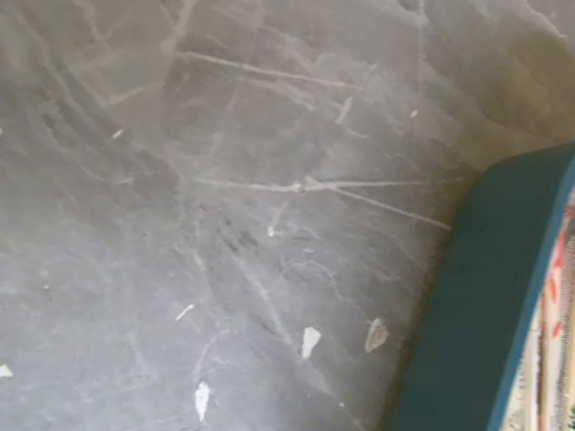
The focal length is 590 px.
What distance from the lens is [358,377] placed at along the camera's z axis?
0.731ft

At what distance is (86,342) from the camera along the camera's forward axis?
0.180m

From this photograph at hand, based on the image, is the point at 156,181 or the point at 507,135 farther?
the point at 507,135

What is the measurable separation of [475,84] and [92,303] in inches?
6.87

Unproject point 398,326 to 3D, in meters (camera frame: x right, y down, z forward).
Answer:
(0.045, 0.042, 0.231)

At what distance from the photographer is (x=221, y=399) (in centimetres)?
19.9

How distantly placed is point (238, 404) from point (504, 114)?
0.164 metres

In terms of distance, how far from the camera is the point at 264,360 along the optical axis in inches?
8.09

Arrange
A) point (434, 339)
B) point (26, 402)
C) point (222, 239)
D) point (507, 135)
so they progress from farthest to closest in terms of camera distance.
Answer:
1. point (507, 135)
2. point (434, 339)
3. point (222, 239)
4. point (26, 402)

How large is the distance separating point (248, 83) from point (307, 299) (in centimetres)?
7.5

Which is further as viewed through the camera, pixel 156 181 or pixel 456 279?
pixel 456 279

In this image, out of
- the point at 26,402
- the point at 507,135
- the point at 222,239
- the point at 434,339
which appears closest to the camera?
the point at 26,402

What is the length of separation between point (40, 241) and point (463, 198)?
16.3cm

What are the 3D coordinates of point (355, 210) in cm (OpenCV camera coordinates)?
(2.7, -0.2, 22.2)

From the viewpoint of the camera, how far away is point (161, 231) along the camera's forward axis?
190mm

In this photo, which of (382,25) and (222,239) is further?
(382,25)

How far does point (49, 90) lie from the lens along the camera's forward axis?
176mm

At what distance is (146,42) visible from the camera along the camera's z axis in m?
0.189

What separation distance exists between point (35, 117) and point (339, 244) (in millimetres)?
108

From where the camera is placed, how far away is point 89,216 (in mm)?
181

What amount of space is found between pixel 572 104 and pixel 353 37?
128 millimetres

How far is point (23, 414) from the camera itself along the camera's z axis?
173mm

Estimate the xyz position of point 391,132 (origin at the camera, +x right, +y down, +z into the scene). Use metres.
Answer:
(0.042, -0.030, 0.229)
